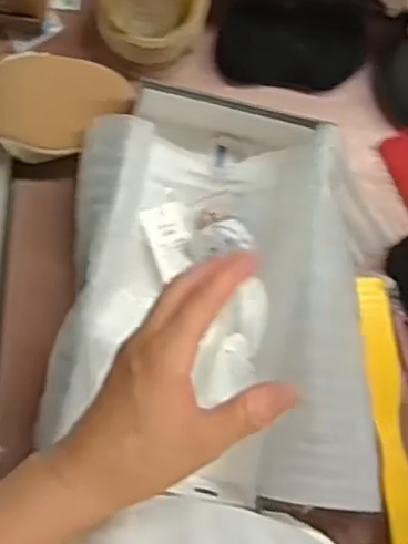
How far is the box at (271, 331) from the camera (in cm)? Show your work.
Endpoints: (211, 99), (211, 495)
True size ≈ 30.5 cm
Size in pixels = 495 - 99 = 396 px
Focal length ≈ 760 px
Distance = focal length * true size / size in pixels = 760 * 30.5 / 396 = 58.5 cm
